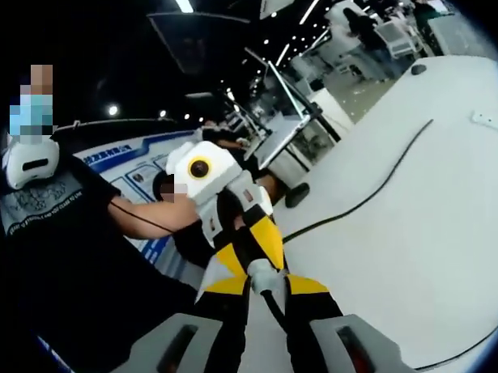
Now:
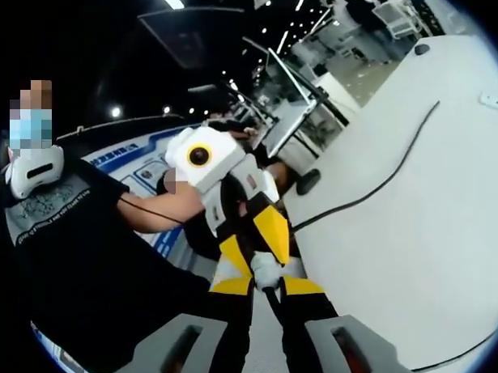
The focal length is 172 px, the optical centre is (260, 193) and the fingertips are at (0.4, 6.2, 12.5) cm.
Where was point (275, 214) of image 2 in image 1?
[270, 224]
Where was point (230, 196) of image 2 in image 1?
[226, 209]
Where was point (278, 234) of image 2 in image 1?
[274, 242]
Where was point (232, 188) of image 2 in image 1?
[229, 202]
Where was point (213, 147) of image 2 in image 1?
[213, 161]
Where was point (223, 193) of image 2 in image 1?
[220, 206]
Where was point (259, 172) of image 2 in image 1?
[255, 187]
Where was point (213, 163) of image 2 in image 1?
[212, 176]
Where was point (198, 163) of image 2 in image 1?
[198, 175]
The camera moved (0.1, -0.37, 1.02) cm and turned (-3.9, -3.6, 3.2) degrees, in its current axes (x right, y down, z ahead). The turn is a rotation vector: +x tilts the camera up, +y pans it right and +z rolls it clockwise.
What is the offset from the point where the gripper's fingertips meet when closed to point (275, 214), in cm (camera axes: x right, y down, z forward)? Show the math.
Match in image 1: (270, 224)
Lens distortion: small
Corrected for the turn = (270, 224) rotated by (3.9, 3.6, -3.2) degrees = (282, 211)
Disparity in x = 282 - 275 = 7 px, too small to triangulate
Depth ≈ 14.7 cm
Right of the camera = (x - centre x) * depth / focal length = (275 - 260) * 14.7 / 172 = 1.3 cm
Down from the camera = (y - centre y) * depth / focal length = (214 - 193) * 14.7 / 172 = 1.8 cm
From the fingertips = (right, down, depth) - fingertips = (1.3, 1.8, 14.7) - (0.4, 6.2, 12.5) = (0.9, -4.4, 2.2) cm
If I closed now, would that point be between the fingertips? no
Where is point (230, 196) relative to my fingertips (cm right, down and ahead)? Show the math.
Match in image 1: (226, 209)
Lens distortion: small
Corrected for the turn = (226, 209) rotated by (3.9, 3.6, -3.2) degrees = (238, 199)
Disparity in x = 238 - 230 = 8 px, too small to triangulate
Depth ≈ 19.2 cm
Right of the camera = (x - centre x) * depth / focal length = (230 - 260) * 19.2 / 172 = -3.3 cm
Down from the camera = (y - centre y) * depth / focal length = (196 - 193) * 19.2 / 172 = 0.3 cm
From the fingertips = (right, down, depth) - fingertips = (-3.3, 0.3, 19.2) - (0.4, 6.2, 12.5) = (-3.7, -5.9, 6.7) cm
If I closed now, would that point be between the fingertips? no
